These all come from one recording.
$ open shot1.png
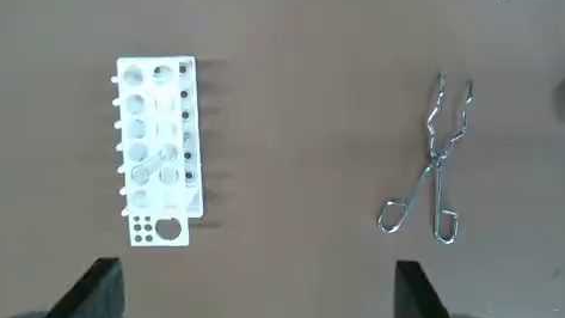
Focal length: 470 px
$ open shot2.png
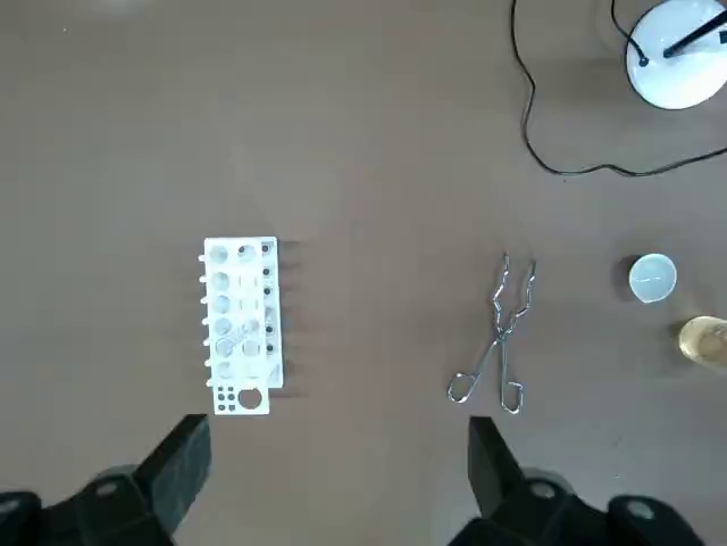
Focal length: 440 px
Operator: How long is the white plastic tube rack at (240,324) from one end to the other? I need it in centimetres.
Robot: About 22.1 cm
